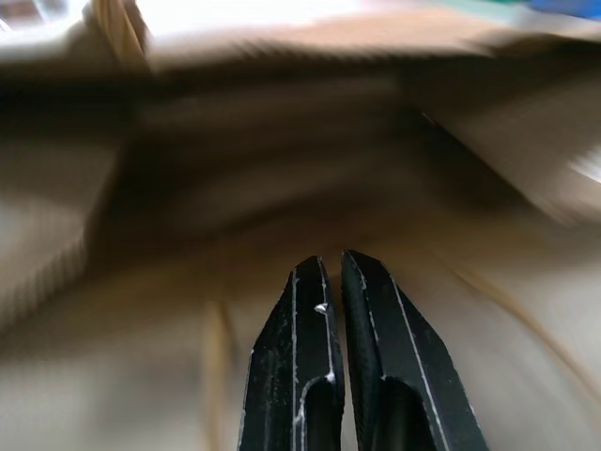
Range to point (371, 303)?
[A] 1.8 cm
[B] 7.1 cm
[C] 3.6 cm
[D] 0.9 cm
B
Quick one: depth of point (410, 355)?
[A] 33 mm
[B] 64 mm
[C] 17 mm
B
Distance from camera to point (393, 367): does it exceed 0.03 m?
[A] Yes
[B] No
A
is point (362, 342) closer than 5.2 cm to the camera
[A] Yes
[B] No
B
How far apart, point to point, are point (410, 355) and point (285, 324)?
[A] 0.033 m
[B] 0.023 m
B
